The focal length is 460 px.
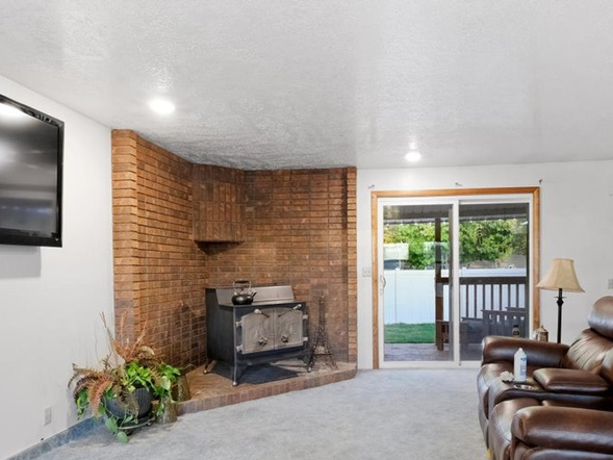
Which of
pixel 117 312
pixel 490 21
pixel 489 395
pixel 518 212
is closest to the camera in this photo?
pixel 490 21

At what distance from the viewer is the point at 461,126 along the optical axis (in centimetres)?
372

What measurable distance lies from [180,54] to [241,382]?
9.76 ft

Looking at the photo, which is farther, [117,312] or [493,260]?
[493,260]

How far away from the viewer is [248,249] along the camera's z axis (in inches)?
221

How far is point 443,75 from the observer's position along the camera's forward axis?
9.01 feet

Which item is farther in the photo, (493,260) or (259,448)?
(493,260)

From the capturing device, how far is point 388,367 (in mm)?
5222

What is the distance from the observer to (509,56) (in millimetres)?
2468

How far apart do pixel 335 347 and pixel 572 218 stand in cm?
303

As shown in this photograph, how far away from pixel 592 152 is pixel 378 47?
324 cm

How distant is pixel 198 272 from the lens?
5.34m

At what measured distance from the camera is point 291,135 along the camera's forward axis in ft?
13.5

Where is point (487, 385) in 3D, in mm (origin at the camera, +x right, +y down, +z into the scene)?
(1129, 969, 2701)

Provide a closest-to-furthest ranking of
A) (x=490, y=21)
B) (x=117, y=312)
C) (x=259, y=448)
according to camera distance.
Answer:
(x=490, y=21) → (x=259, y=448) → (x=117, y=312)

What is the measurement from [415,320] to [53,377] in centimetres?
365

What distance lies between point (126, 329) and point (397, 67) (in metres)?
2.98

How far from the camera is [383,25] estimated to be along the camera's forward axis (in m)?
2.21

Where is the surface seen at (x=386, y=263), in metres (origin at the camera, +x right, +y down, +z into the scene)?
(0.96, 0.41, 5.36)

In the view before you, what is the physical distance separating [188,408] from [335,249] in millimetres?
2395

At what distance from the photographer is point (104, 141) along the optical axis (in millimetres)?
4006

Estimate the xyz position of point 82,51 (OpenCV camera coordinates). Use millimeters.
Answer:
(-1131, -903, 2625)

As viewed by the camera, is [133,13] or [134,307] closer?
[133,13]
